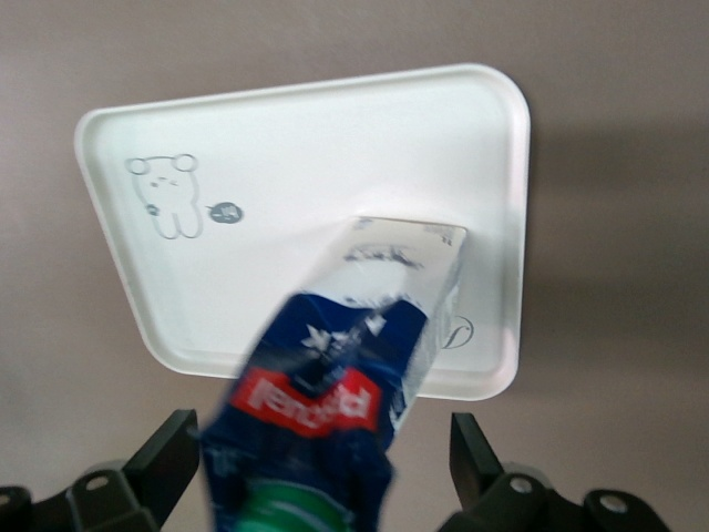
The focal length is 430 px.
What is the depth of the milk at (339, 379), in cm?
14.7
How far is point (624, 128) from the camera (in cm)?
22.4
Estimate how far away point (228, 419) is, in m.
0.123
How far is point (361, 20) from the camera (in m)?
0.237
